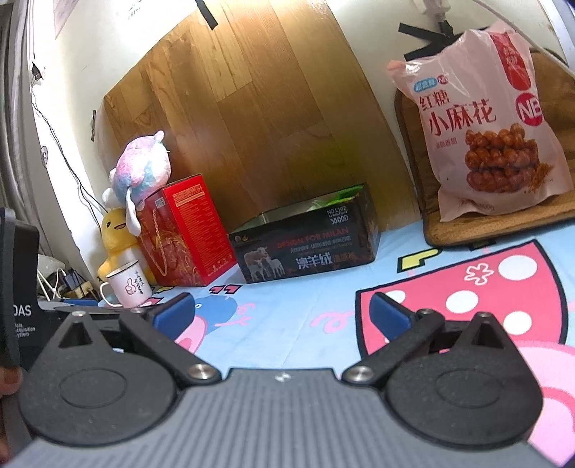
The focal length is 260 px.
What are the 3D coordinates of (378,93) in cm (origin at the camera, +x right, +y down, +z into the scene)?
(15.1, -21.1, 35.4)

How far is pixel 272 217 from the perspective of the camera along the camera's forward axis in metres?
0.490

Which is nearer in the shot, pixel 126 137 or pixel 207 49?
pixel 207 49

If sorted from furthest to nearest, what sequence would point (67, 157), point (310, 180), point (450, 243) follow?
1. point (67, 157)
2. point (310, 180)
3. point (450, 243)

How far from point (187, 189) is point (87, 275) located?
60.4cm

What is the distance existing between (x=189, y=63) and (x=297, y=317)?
0.519 meters

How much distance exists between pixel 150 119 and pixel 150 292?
0.408 m

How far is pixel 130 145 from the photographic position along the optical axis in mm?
486

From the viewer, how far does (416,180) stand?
381 millimetres

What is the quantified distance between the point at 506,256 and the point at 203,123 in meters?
0.540

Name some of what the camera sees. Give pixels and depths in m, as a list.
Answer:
- large pink snack bag (485, 126): 0.232 m
- brown woven mat (417, 151): 0.362 m

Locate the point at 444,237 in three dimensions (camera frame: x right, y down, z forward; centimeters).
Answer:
(19.5, 0.7, 27.6)

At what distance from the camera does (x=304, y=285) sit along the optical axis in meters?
0.335

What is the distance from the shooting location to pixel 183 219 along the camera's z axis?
0.463m

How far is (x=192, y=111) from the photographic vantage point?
49.8 cm

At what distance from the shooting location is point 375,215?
1.284 ft

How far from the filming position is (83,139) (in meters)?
0.708

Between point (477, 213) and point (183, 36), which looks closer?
point (477, 213)
